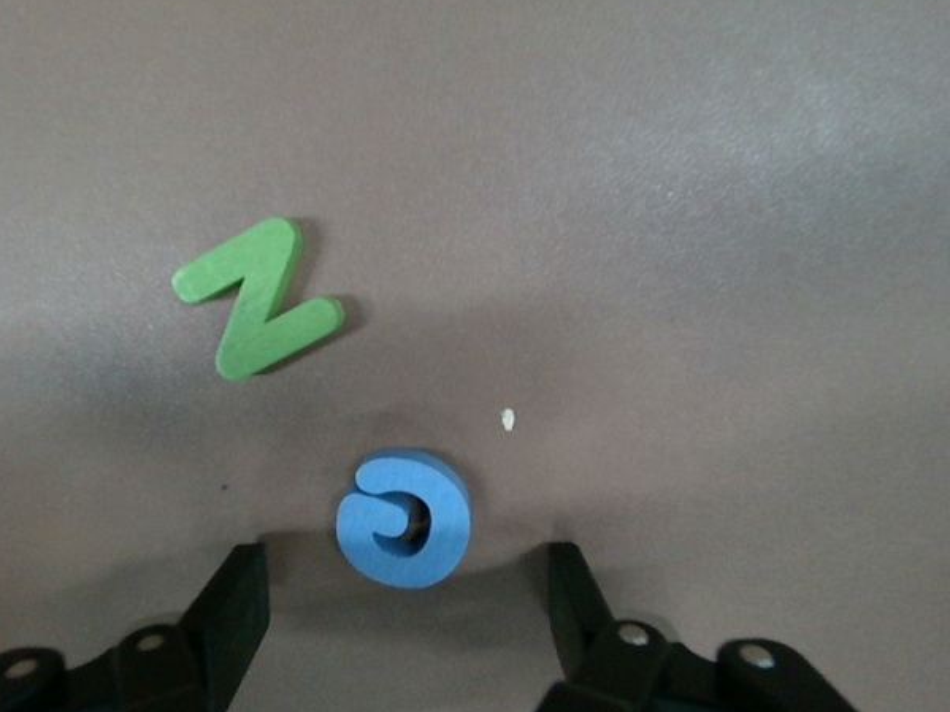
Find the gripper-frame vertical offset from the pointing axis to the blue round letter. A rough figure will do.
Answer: You need 21 millimeters up.
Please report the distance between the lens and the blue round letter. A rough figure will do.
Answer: I'd estimate 142 millimeters.
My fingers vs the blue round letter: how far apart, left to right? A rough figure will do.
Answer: From here, 6 millimeters left.
